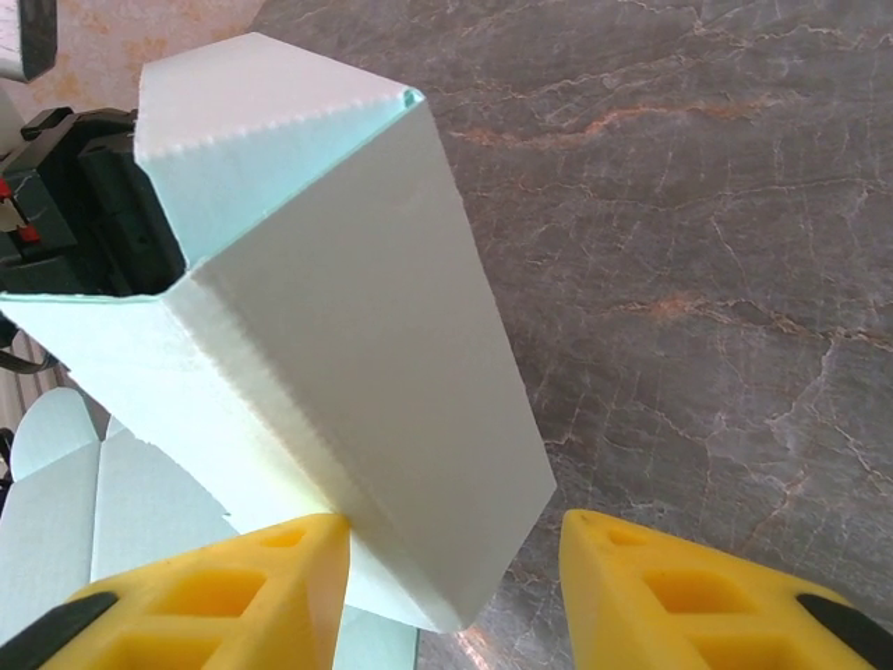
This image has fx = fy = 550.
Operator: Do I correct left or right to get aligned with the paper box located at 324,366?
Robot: Left.
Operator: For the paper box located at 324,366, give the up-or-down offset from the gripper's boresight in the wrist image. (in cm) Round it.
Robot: Up: 3cm.
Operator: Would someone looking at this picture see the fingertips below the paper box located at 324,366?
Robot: Yes.
